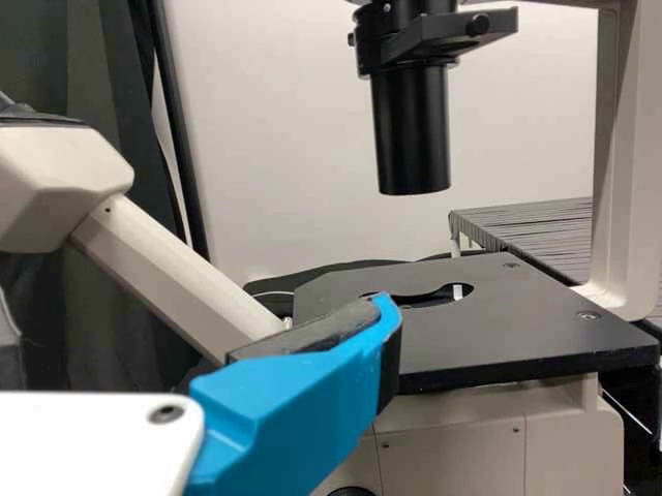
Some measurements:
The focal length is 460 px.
Q: distance from camera to pixel (221, 113), in mm? Answer in JSON.
A: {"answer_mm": 1073}
Q: Measure pixel (124, 45) to pixel (221, 113), straight line. Answer in mm. Answer in JSON.
A: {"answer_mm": 245}
Q: What's the camera depth reading for pixel (232, 138), in mm? Answer in JSON.
A: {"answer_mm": 1086}
Q: distance pixel (104, 224) and pixel (270, 137)
Answer in mm. Answer in JSON.
A: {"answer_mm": 778}
Q: So which is further, pixel (206, 187) or pixel (104, 224)? Answer in JSON.
A: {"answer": "pixel (206, 187)"}
Q: Give me the depth of pixel (270, 137). Answer in mm. Answer in JSON.
A: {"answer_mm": 1082}
Q: how far away is pixel (124, 45) from the camera in this shot
Answer in mm. Answer in JSON.
A: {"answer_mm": 1022}
